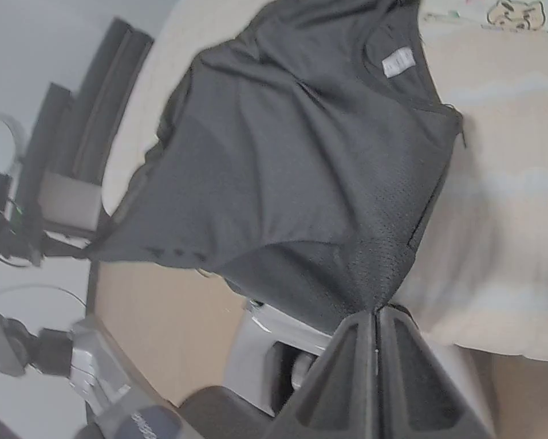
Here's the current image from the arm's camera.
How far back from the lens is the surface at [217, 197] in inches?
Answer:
15
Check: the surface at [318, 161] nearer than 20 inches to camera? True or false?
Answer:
true
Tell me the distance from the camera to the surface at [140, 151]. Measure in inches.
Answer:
28
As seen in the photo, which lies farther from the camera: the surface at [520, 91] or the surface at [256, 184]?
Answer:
surface at [256, 184]
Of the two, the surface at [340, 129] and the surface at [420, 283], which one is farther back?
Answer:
surface at [340, 129]
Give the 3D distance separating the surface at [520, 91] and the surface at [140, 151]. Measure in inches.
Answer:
30
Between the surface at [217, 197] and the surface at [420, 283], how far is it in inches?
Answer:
10
